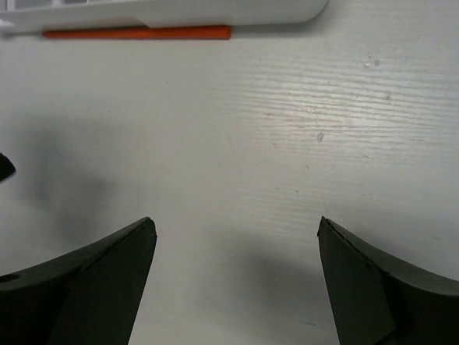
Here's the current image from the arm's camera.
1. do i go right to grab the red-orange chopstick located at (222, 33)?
no
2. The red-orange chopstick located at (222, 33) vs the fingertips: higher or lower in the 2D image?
higher
